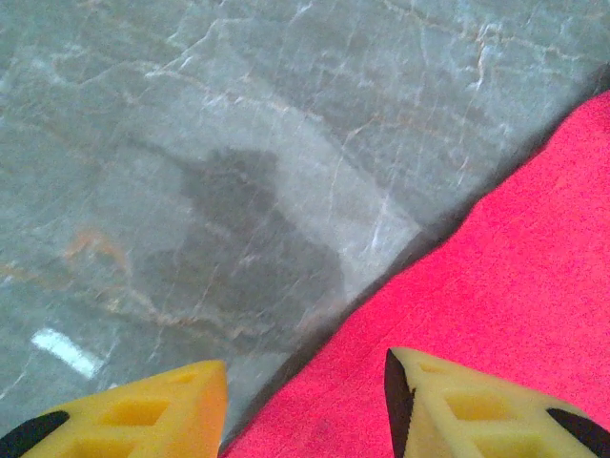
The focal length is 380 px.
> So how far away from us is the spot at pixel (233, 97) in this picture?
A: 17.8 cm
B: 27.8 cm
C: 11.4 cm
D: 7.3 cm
C: 11.4 cm
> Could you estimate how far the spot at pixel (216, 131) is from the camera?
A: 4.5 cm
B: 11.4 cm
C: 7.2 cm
B: 11.4 cm
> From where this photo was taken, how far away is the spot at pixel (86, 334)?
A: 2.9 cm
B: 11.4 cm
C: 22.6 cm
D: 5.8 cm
B: 11.4 cm
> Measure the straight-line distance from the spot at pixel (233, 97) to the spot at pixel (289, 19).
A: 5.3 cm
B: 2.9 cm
B: 2.9 cm
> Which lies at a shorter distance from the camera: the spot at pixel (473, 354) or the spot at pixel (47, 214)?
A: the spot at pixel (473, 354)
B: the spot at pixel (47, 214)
B: the spot at pixel (47, 214)
